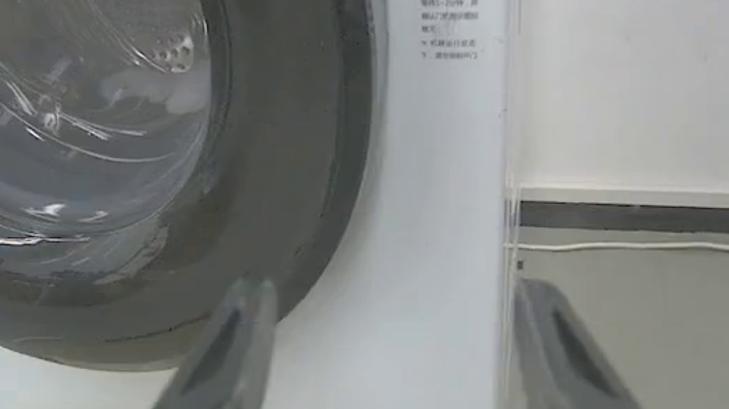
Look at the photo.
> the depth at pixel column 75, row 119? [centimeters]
It's about 49.2 cm away.
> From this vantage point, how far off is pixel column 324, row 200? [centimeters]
It's about 36.5 cm away.
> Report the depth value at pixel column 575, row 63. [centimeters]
88.5 cm, roughly.
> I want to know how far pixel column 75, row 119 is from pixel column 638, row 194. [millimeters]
About 749 mm.
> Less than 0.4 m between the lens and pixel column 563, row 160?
Nope.
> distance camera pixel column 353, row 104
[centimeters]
Approximately 33.4 cm.
